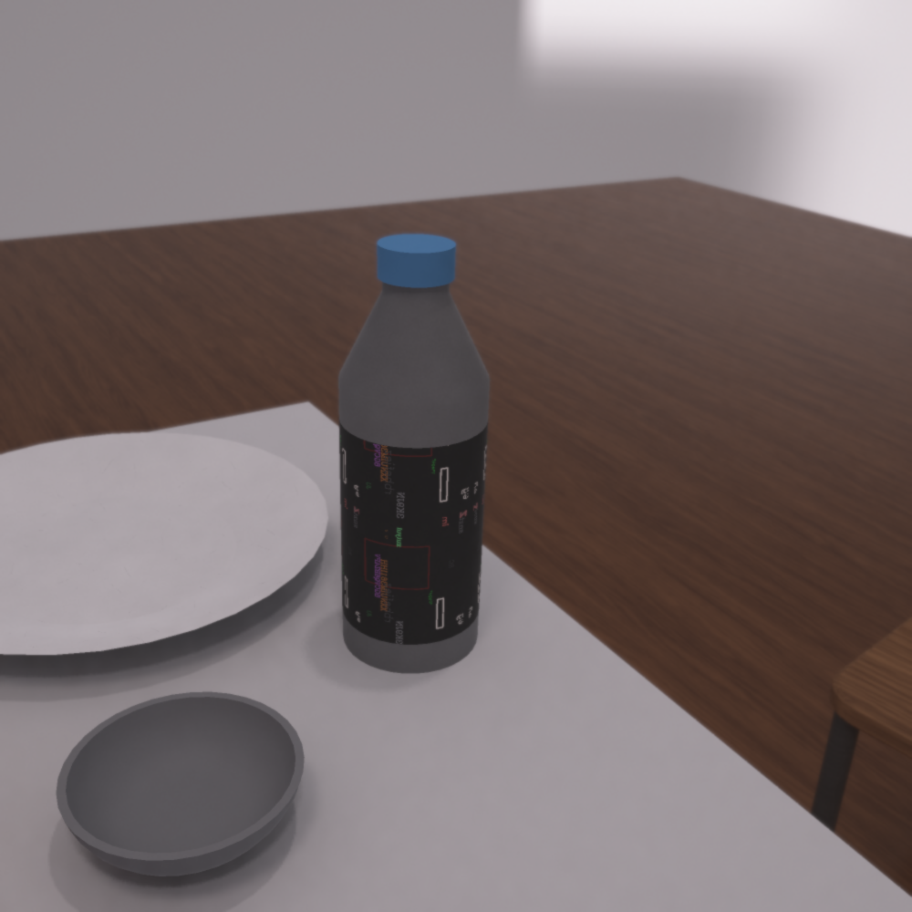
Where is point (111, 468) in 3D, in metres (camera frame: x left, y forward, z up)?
(0.193, 0.587, -0.007)

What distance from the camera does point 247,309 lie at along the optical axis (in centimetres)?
361.5

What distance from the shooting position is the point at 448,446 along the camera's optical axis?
40.4 cm

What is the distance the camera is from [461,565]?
17.03 inches

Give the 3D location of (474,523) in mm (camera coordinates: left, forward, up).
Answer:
(-8, 431, -28)

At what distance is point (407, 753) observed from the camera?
40.1 centimetres

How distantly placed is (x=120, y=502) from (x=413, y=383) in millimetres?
245

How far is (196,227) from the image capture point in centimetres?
466.3

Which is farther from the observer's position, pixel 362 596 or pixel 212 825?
pixel 362 596

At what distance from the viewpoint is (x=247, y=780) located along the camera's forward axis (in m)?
0.378

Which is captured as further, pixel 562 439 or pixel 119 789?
pixel 562 439

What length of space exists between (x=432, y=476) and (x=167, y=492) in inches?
8.91

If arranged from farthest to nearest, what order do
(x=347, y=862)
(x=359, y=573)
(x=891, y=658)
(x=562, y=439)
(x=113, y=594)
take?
(x=562, y=439) → (x=891, y=658) → (x=113, y=594) → (x=359, y=573) → (x=347, y=862)

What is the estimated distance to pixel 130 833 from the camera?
0.355m

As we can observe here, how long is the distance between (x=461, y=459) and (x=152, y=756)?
159 millimetres

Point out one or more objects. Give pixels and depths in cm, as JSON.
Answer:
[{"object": "bottle", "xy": [412, 467], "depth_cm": 40.4}, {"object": "plate", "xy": [144, 537], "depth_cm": 53.4}]

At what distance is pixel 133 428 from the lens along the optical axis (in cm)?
269.2

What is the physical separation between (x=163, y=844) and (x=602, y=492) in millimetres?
2144
